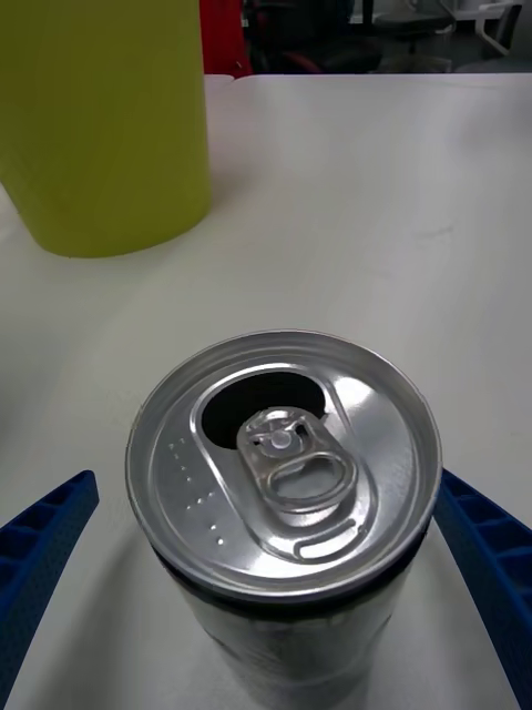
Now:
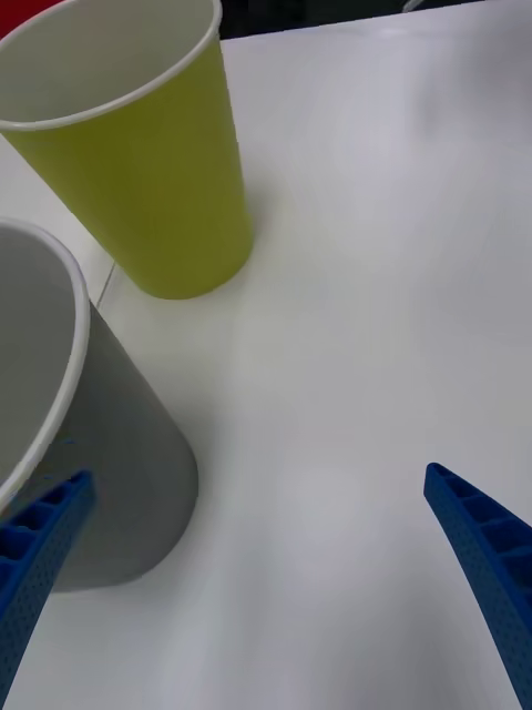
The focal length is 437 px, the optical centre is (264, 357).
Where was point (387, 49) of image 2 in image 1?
[431, 90]
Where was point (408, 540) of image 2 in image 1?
out of view
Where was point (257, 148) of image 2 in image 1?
[255, 141]
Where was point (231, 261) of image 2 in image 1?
[159, 215]
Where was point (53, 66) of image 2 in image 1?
out of view
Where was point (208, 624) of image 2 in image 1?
out of view
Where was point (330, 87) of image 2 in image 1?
[359, 108]
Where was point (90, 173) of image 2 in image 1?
out of view
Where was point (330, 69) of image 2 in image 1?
[364, 97]
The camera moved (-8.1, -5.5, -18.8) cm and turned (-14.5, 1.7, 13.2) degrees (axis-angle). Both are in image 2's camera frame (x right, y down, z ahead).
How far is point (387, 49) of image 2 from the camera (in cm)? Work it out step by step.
In image 1: (431, 90)
Lens distortion: small
Corrected for the turn = (431, 90) rotated by (14.5, -1.7, -13.2) degrees = (360, -130)
Shift in y = -130 - 49 = -179 px
Pixels from centre = -130 - 357 = -487 px
Depth = (focal length * move down - pixels from centre * move ahead) / shift = (437 * (-5.5) - (-487) * (-18.8)) / (-179) = (-2403.5 - 9155.6) / (-179) = -11559.1 / (-179) = 64.6 cm
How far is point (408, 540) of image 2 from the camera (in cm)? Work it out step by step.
In image 1: out of view, so can't triangulate
Depth: about 32.7 cm
